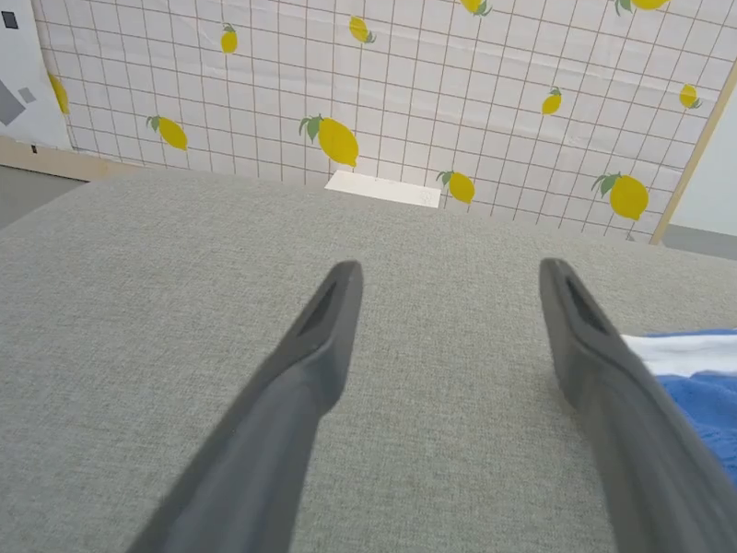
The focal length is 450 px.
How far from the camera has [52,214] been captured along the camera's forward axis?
0.371 m

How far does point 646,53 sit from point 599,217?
31.8 centimetres

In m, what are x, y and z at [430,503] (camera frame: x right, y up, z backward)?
(0.026, -0.092, -0.187)

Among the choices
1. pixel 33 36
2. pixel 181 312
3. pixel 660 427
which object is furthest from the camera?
pixel 33 36

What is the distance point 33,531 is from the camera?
17.9cm

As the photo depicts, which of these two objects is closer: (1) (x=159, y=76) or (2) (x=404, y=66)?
(2) (x=404, y=66)

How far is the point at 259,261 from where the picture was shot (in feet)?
1.021

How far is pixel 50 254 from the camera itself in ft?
1.041

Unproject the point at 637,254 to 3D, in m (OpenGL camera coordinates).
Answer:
(0.235, 0.019, -0.363)

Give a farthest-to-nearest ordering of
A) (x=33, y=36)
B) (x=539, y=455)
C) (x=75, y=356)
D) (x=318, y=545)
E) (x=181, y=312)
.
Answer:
(x=33, y=36), (x=181, y=312), (x=75, y=356), (x=539, y=455), (x=318, y=545)

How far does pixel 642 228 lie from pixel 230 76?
0.870 meters

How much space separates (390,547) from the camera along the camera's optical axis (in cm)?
17.5

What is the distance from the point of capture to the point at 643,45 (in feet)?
2.177

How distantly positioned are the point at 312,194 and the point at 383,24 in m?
0.498

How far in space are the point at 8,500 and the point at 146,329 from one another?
93mm

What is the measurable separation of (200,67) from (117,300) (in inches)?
28.85

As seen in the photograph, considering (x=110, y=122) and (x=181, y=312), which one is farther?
(x=110, y=122)

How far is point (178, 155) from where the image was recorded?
0.994 meters

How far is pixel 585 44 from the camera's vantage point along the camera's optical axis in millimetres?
685

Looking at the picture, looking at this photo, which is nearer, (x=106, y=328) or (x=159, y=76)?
(x=106, y=328)

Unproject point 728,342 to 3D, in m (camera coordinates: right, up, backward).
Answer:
(0.199, -0.038, -0.224)

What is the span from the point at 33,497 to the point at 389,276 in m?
0.200

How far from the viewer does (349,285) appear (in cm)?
9.9
